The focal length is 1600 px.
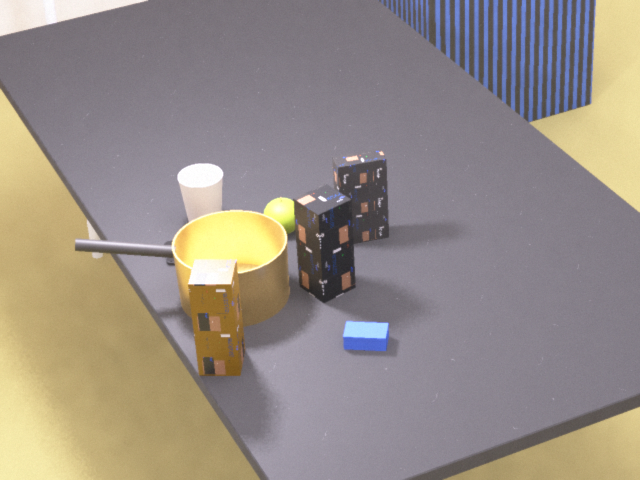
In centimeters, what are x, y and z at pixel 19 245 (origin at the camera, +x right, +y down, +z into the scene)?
(-78.0, 1.4, 415.8)

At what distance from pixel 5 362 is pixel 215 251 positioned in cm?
104.0

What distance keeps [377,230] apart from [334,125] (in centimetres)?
44.4

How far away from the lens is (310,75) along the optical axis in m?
3.53

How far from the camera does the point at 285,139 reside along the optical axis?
3.30m

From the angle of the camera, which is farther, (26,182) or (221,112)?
(26,182)

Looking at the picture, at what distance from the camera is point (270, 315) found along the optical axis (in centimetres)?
278.2

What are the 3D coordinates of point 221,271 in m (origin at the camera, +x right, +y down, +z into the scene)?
(-0.159, 0.051, 2.581)

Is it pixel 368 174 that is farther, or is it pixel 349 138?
pixel 349 138

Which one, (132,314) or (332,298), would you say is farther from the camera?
(132,314)

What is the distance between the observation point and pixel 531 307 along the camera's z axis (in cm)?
276.9

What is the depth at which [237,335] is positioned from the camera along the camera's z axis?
103.07 inches

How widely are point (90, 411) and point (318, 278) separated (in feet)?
3.25

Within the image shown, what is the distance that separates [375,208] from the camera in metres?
2.93

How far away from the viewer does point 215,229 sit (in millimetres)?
2876

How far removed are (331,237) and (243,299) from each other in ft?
0.61

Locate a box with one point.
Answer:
(324, 242)

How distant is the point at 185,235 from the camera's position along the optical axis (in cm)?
283.6
